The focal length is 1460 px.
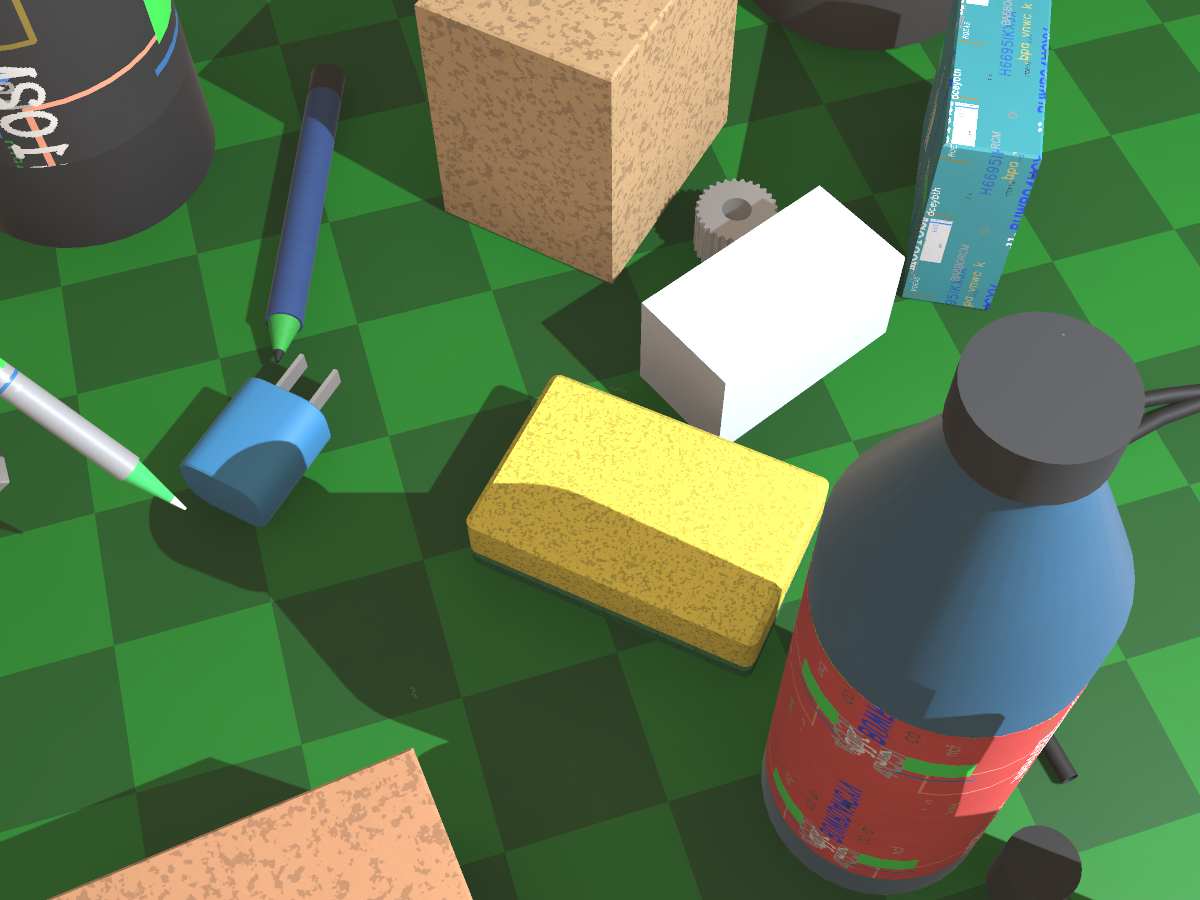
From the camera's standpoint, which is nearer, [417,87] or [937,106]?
[937,106]

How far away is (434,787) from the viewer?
0.400 m

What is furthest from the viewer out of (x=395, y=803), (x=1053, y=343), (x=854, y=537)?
(x=395, y=803)

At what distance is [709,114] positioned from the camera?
1.666ft

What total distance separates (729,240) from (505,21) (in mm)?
105

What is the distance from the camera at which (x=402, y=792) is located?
33.0 cm

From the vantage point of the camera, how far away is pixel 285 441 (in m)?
0.435

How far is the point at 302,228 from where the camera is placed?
0.491 m

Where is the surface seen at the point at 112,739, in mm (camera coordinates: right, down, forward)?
(-137, 81, 408)

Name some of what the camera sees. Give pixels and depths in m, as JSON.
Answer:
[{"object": "marker", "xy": [304, 208], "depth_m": 0.495}, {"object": "sponge", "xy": [648, 523], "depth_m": 0.415}]

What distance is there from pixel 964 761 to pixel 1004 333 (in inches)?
3.93

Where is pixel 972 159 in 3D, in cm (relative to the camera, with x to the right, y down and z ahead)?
(10.9, -8.5, 42.8)

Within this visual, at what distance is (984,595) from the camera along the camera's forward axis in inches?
10.12

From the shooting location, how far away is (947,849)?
1.162 ft

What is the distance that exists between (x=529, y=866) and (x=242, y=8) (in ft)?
1.160

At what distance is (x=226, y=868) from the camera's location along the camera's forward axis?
32.1 centimetres

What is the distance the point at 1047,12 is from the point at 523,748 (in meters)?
0.276

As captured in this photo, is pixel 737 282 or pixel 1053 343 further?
pixel 737 282
